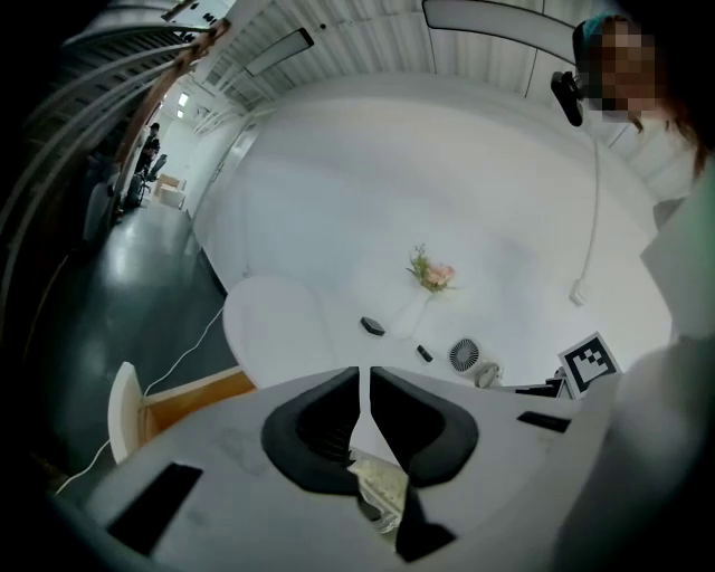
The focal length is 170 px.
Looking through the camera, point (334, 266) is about 85.2 cm away.
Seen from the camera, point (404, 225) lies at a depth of 73.8 cm.
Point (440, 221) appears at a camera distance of 68.0 cm.
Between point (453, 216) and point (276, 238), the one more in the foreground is point (453, 216).
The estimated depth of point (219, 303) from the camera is 115.0 cm.
